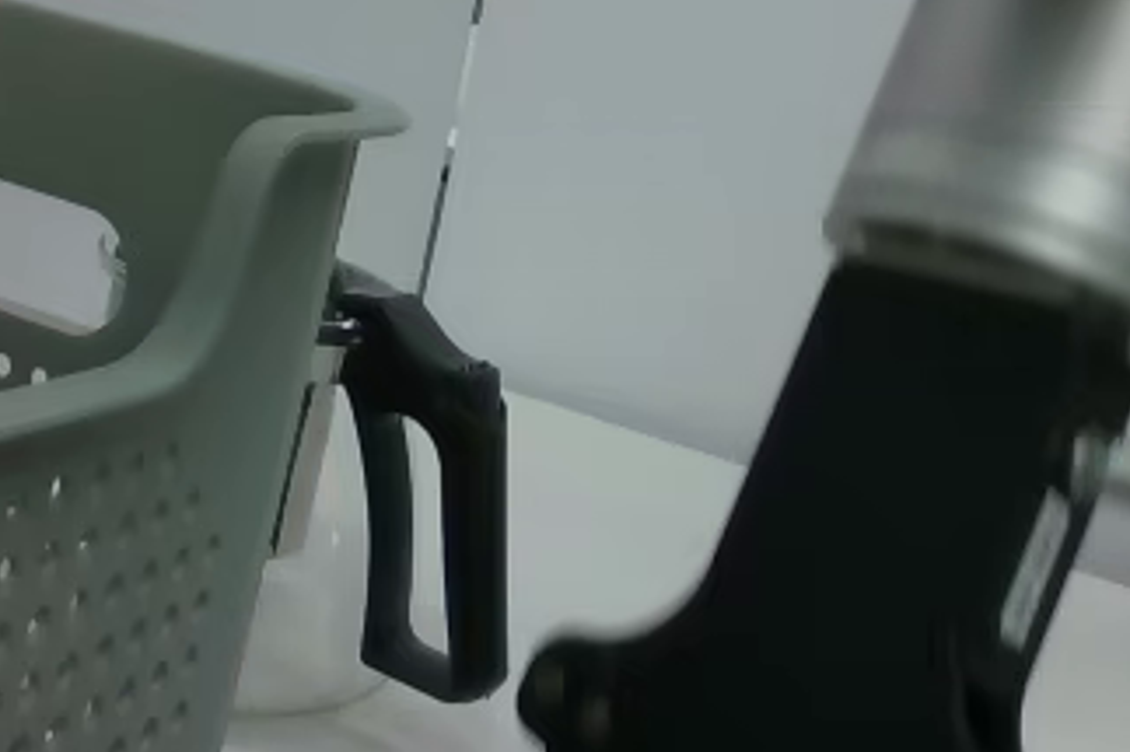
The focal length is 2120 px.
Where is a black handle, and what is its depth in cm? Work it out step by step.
Location: (404, 372)
Edges: (414, 296), (447, 700)
Apparent span = √((447 − 414)² + (700 − 296)²) = 405 px
Physical span ≈ 10.9 cm
Depth = focal length × physical span / apparent span = 2120 × 10.9 / 405 = 57.1 cm
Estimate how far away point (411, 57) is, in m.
0.937
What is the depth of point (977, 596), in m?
0.295
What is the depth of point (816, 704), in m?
0.303
